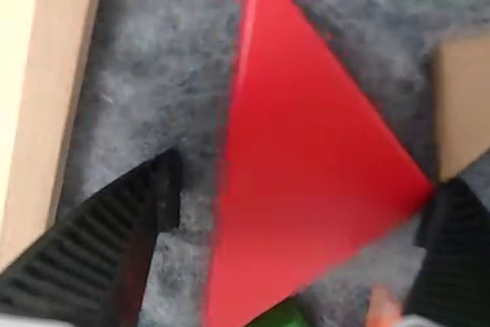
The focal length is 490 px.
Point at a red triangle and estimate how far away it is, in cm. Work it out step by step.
Position in the image: (291, 102)
Opposite edges: (223, 150), (427, 178)
Span in the image = sqrt((427 - 223)**2 + (178 - 150)**2) = 206 px
Actual span ~ 4.6 cm
Distance from the camera = focal length * actual span / span in the image = 490 * 4.6 / 206 = 10.9 cm
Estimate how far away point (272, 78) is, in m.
0.099
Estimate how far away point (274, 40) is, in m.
0.096
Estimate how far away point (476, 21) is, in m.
0.101
